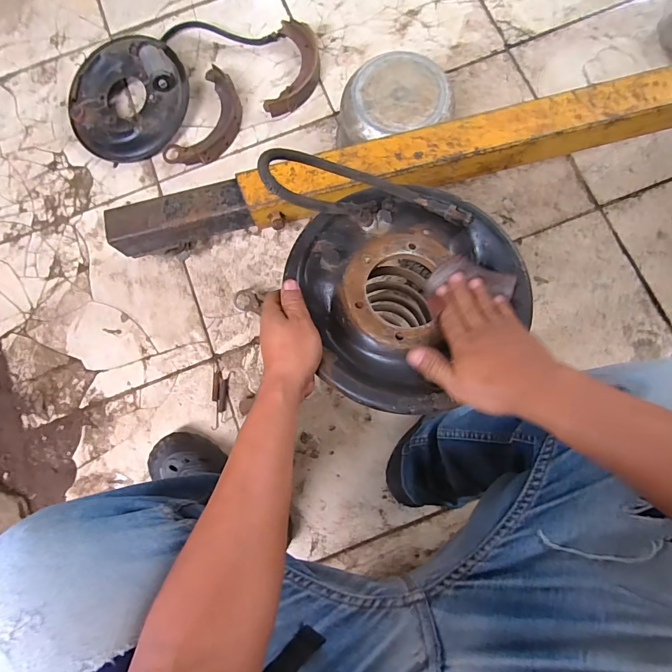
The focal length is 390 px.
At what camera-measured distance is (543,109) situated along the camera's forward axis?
61.9cm

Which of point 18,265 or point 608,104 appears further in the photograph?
point 18,265

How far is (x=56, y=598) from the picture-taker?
0.25 metres

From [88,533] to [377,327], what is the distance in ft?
1.01

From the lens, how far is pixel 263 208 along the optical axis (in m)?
0.63

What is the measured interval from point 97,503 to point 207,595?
14.1 centimetres

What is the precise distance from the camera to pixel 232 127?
0.81 metres

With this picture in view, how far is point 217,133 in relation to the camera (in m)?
0.80

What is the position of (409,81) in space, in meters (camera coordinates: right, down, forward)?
(0.129, -0.446, 0.685)

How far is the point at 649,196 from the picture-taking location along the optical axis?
0.76 metres

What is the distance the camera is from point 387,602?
1.152 ft

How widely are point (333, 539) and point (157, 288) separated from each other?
580mm

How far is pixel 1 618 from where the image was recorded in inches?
9.45

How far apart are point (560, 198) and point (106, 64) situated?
0.97 metres

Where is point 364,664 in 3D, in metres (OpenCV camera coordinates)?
(0.023, 0.264, 0.313)

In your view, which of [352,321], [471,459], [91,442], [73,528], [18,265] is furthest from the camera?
[18,265]

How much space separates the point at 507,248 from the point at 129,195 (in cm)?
76.4

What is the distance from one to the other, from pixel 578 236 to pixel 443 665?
0.74 m

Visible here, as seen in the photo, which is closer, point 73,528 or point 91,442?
point 73,528

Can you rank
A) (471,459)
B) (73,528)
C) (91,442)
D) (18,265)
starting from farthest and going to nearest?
(18,265) → (91,442) → (471,459) → (73,528)

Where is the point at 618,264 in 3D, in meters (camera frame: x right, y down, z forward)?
(0.534, -0.135, 0.737)

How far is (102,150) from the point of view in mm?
830

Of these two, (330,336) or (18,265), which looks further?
(18,265)
